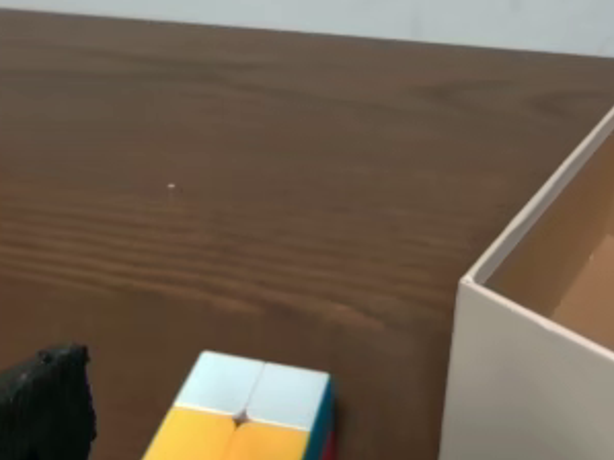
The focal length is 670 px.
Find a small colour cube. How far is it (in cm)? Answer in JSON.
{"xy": [239, 454], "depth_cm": 20.9}
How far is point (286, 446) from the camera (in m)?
0.213
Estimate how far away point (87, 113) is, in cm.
48.6
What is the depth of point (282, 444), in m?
0.213
